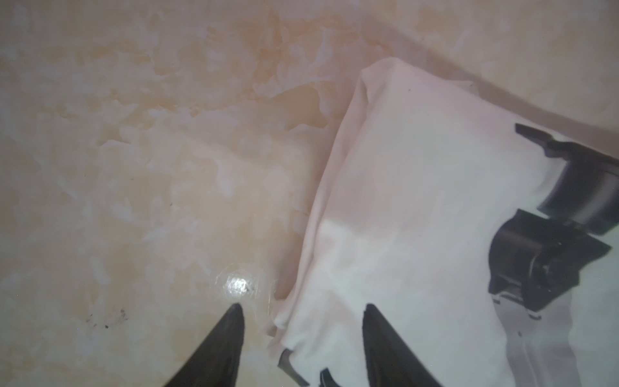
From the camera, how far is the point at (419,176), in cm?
Approx. 13.5 centimetres.
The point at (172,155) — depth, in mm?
Approx. 168 millimetres.
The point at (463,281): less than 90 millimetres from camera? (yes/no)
No.
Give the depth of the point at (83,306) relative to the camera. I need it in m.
Approx. 0.194 metres.
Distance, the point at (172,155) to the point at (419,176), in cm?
Approx. 17.8 centimetres.
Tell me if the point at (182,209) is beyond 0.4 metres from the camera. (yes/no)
No.
